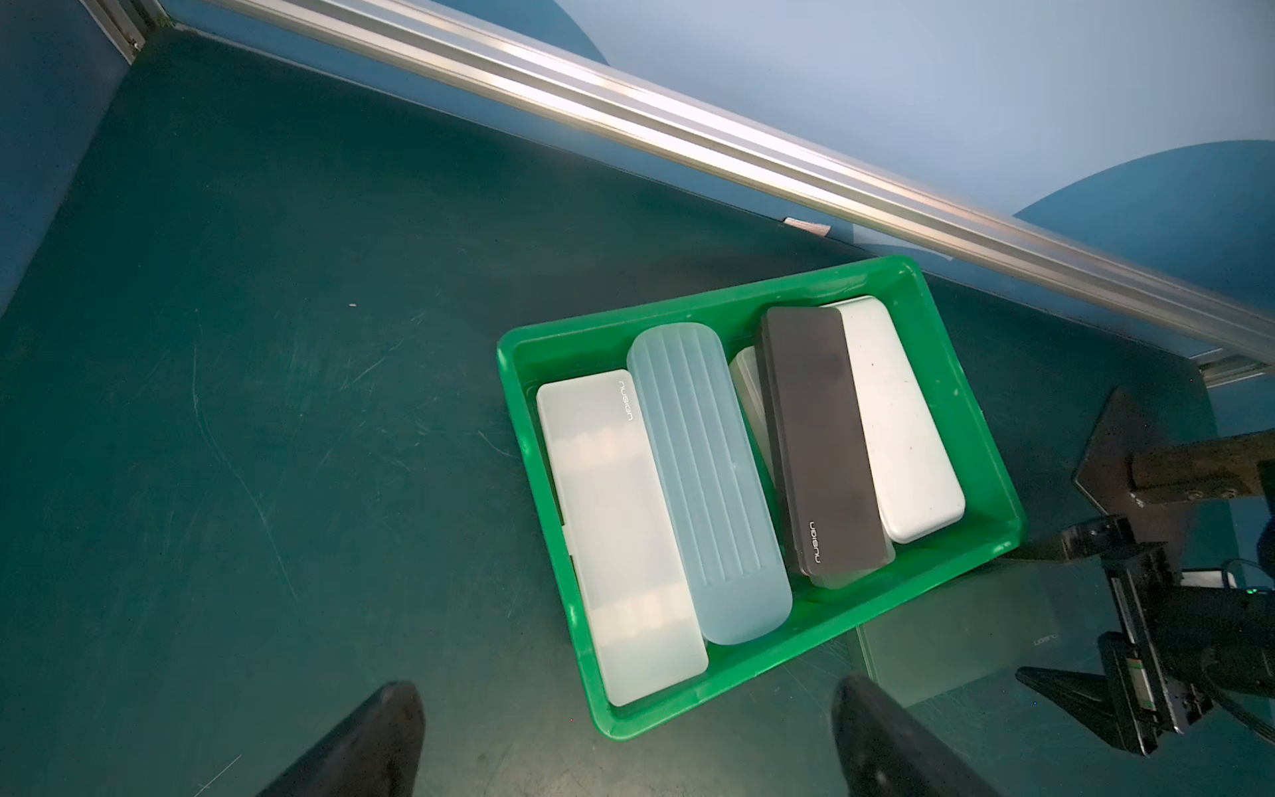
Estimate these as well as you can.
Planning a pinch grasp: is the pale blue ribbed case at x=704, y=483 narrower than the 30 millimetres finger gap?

no

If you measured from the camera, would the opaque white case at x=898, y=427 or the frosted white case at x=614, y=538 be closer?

the frosted white case

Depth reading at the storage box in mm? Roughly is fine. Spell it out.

three hundred thirty-three millimetres

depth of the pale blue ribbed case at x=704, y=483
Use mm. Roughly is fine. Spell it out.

three hundred thirteen millimetres

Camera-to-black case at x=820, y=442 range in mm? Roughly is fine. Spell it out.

three hundred thirty-eight millimetres

